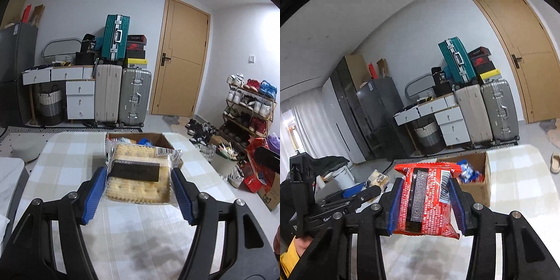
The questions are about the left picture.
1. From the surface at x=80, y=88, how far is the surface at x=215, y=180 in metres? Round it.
The segment joining the surface at x=80, y=88 and the surface at x=215, y=180 has a length of 1.8 m.
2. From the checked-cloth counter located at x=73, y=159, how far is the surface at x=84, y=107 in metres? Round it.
The segment joining the checked-cloth counter located at x=73, y=159 and the surface at x=84, y=107 has a length of 1.5 m.
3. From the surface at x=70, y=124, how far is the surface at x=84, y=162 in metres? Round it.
The segment joining the surface at x=70, y=124 and the surface at x=84, y=162 has a length of 1.7 m.
